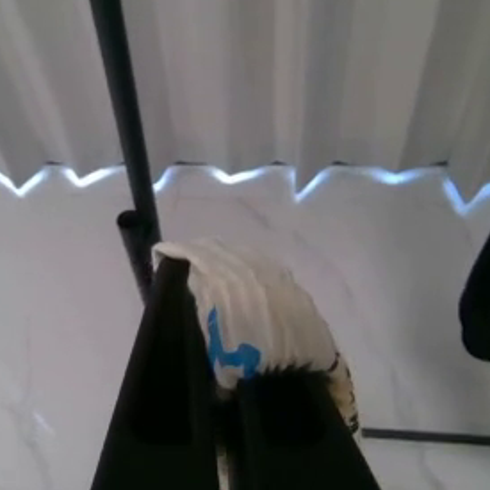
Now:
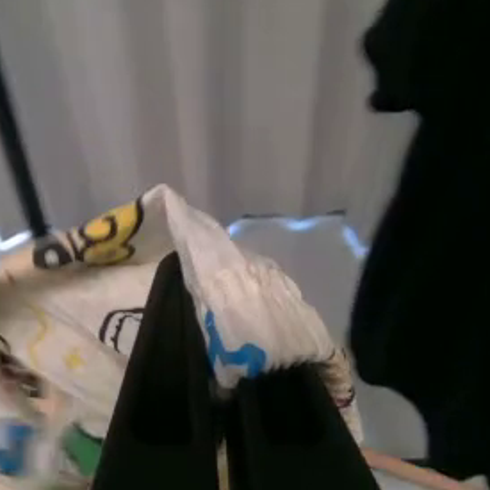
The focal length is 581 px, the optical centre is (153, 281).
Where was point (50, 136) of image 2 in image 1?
[136, 70]
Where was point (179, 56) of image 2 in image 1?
out of view
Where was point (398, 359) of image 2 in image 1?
out of view
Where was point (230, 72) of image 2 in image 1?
[339, 3]
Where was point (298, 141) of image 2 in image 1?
[405, 84]
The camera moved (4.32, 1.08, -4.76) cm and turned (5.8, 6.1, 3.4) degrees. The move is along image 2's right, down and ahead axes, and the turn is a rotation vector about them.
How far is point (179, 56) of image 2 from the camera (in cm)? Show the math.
Match in image 1: out of view, so can't triangulate
Estimated depth ≈ 124.8 cm
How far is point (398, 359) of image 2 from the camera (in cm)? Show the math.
Match in image 1: out of view, so can't triangulate
Estimated depth ≈ 78.5 cm
